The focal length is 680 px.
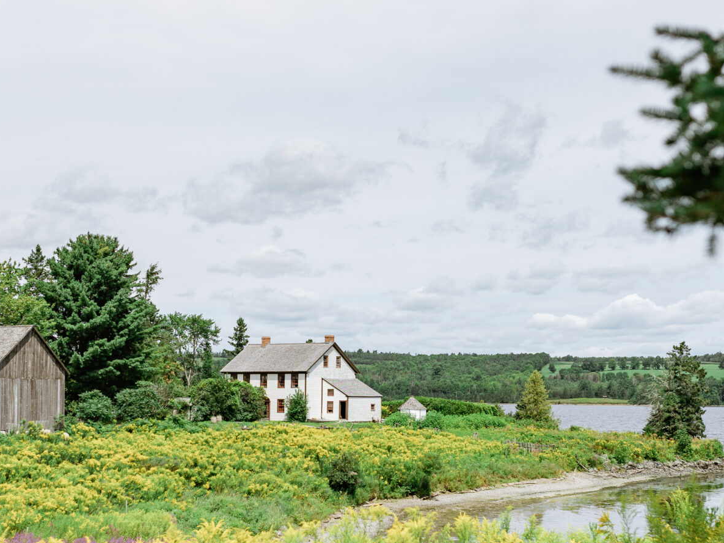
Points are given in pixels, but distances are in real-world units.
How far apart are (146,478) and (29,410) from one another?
16.0 metres

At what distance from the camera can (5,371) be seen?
94.6ft

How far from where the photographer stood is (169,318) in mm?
72407

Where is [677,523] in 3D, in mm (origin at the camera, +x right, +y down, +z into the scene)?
(1938, 1555, 4064)

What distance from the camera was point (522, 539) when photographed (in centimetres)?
531

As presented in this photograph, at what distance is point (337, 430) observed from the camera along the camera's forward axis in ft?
104

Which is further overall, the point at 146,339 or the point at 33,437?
the point at 146,339

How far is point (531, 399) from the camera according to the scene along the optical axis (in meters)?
46.8

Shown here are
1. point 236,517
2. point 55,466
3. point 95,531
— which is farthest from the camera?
point 55,466

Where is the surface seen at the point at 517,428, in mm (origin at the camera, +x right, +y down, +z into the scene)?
(9565, 9698, 41074)

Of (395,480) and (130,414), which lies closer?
(395,480)

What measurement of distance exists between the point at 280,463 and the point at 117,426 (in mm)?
11655

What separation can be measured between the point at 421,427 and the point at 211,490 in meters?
25.5

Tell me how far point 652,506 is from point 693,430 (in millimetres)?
40179

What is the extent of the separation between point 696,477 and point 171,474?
52.1ft

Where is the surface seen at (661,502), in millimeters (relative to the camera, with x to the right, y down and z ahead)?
(1809, 1403, 4006)

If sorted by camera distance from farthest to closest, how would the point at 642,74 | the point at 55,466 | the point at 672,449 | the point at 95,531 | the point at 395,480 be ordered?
the point at 672,449 → the point at 395,480 → the point at 55,466 → the point at 95,531 → the point at 642,74

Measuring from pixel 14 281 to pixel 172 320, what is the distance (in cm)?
2513

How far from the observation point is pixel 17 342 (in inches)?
1155

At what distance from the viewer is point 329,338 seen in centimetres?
5533

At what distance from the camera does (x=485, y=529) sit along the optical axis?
199 inches

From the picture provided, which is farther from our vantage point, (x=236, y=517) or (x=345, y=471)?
(x=345, y=471)

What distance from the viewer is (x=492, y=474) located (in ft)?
85.0
